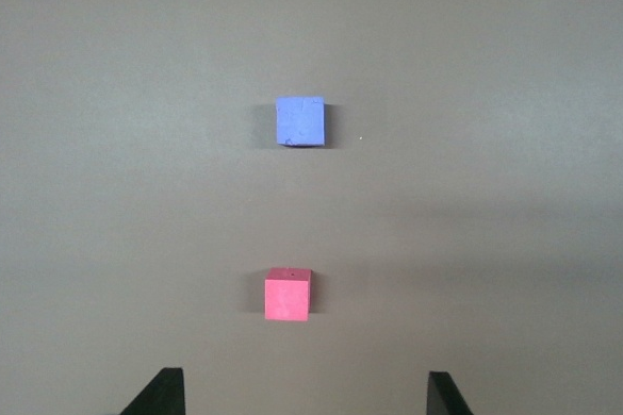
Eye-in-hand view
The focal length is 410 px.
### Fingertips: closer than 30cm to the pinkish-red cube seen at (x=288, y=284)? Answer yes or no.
no

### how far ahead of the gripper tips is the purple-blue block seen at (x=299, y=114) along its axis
0.380m along the approach axis.

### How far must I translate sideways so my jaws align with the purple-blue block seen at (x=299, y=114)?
Looks like 0.032m to the left.

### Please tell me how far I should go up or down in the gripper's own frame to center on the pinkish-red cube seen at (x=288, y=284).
The gripper should go 0.036m down.

